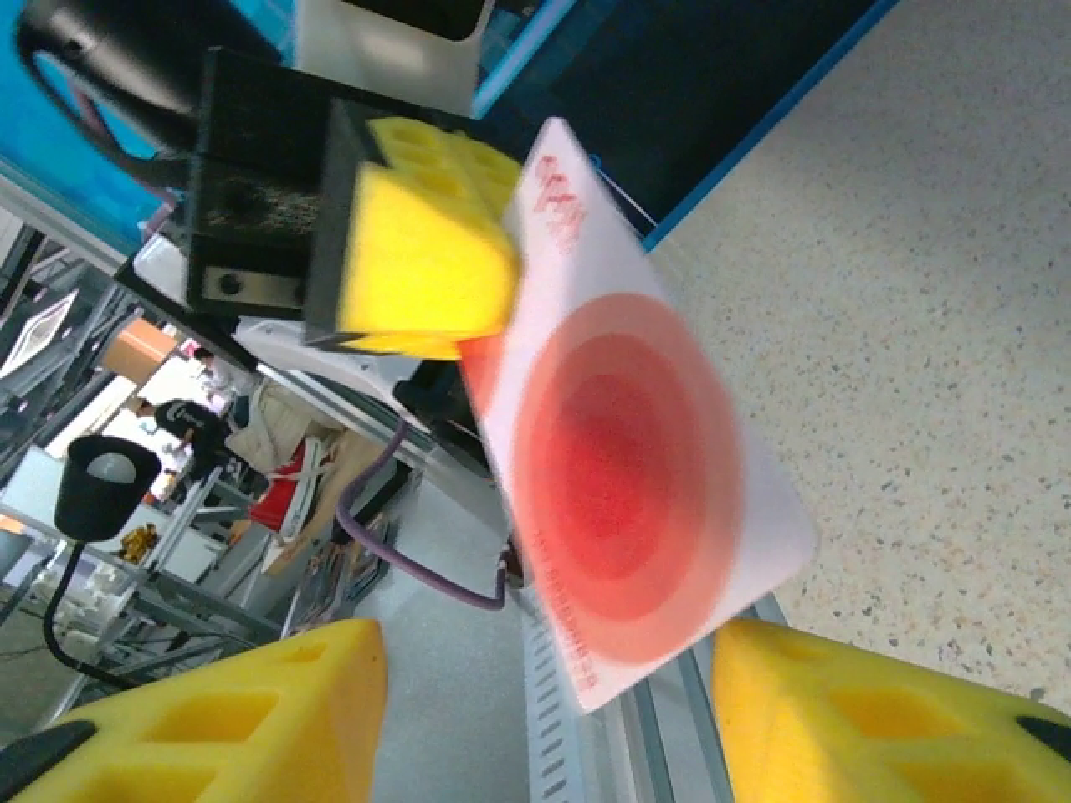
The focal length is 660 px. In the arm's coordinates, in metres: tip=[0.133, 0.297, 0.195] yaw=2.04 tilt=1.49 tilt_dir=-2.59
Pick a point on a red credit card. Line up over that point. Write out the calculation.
Red credit card: pixel (620, 485)
Where the gripper would land: (585, 673)
Gap right in the picture ≈ 0.021 m
Gap up in the picture ≈ 0.013 m
Picture right, in the arm's axes = (cos(yaw), sin(yaw)) = (cos(2.04), sin(2.04)) = (-0.452, 0.892)
Picture up, in the arm's axes = (-sin(yaw), cos(yaw)) = (-0.892, -0.452)
Move = gap right × picture right + gap up × picture up = 0.021 × (-0.452, 0.892) + 0.013 × (-0.892, -0.452) = (-0.021, 0.013) m
New position = tip + move = (0.133, 0.297) + (-0.021, 0.013) = (0.112, 0.310) m
Distance to move = √((-0.021)² + 0.013²) = 0.025 m
Lined up already (within 0.02 m)? 0.025 ≥ 0.02, so no
